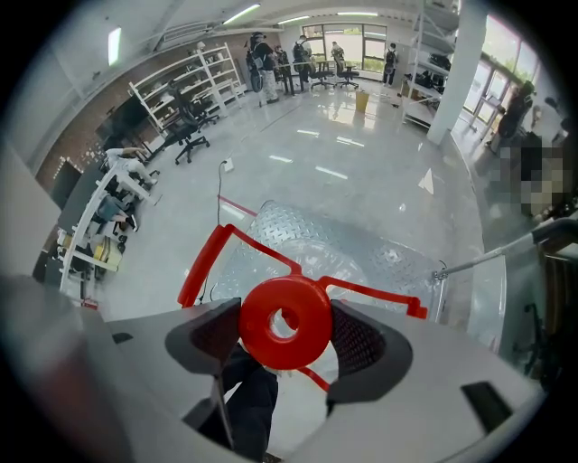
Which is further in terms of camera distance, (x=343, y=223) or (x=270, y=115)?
(x=270, y=115)

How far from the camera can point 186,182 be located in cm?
143.4

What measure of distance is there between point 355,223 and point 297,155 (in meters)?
0.887

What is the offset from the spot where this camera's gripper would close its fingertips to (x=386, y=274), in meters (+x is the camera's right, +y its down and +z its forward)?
(0.443, 0.120, 0.405)

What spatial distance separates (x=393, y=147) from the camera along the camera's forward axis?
1124mm

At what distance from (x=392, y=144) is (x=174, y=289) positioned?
8.403 ft

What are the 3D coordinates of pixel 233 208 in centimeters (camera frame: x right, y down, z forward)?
(-43.8, -21.8, 107.6)

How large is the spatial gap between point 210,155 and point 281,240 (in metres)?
1.791

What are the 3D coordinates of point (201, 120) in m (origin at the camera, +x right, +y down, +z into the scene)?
(-1.965, -2.647, 2.321)

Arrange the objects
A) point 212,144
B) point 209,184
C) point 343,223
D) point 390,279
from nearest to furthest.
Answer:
point 390,279
point 343,223
point 209,184
point 212,144

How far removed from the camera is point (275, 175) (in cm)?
115.4

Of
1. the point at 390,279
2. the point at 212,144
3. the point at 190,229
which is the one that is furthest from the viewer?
the point at 212,144

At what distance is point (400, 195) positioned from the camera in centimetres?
86.9

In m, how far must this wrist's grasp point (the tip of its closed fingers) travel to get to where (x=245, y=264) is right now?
0.575

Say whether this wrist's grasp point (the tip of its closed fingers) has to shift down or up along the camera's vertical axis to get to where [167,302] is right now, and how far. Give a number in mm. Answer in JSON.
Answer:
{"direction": "down", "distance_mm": 490}

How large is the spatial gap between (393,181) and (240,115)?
118.03 inches

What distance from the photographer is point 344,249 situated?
0.595 metres

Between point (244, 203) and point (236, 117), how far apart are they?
99.46 inches

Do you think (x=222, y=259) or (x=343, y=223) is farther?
(x=222, y=259)

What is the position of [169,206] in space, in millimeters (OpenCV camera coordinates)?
(-1379, -333, 1305)

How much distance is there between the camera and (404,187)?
0.895m

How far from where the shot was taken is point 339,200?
3.070ft

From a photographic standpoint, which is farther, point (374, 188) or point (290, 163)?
point (290, 163)

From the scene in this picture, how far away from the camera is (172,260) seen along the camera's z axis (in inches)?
38.52

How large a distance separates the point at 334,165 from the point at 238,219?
0.932 m

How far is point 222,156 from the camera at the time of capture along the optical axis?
1500mm

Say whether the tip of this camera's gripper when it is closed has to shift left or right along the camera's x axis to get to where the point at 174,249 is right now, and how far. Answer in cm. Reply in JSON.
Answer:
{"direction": "left", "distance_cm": 99.5}
